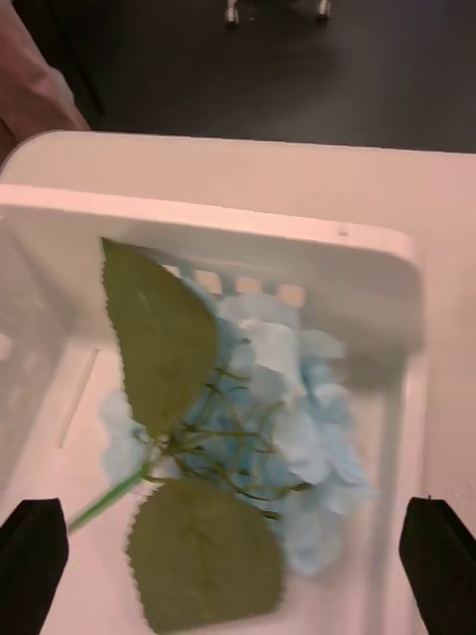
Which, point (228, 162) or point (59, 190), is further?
point (228, 162)

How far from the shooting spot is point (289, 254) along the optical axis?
7.85 inches

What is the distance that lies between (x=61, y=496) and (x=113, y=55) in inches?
80.96

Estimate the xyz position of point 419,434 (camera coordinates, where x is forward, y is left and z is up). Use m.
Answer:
(0.220, -0.105, -0.066)

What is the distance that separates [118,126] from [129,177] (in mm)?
1378

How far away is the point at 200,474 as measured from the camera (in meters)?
0.190

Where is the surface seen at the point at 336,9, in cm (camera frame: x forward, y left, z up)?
(173.1, -45.3, 139.0)

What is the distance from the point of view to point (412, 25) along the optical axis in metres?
1.627

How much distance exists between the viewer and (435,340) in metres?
0.284

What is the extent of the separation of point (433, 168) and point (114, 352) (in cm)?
32.5

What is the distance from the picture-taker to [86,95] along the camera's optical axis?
1.586 m

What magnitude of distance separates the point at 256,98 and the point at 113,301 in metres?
1.605

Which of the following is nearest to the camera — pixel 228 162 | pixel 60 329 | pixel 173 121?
pixel 60 329

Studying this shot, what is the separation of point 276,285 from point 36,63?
2.546 ft

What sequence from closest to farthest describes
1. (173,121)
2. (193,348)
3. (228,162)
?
(193,348)
(228,162)
(173,121)

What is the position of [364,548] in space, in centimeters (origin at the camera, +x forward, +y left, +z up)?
(22.4, -7.5, -13.5)

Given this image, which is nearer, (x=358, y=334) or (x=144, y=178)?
(x=358, y=334)

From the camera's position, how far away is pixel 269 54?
1.649 meters

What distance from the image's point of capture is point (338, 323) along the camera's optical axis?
9.53 inches

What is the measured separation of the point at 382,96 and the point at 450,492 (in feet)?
5.281

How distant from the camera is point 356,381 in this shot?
269 mm

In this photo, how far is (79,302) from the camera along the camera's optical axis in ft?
0.963

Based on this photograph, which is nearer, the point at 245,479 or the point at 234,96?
the point at 245,479
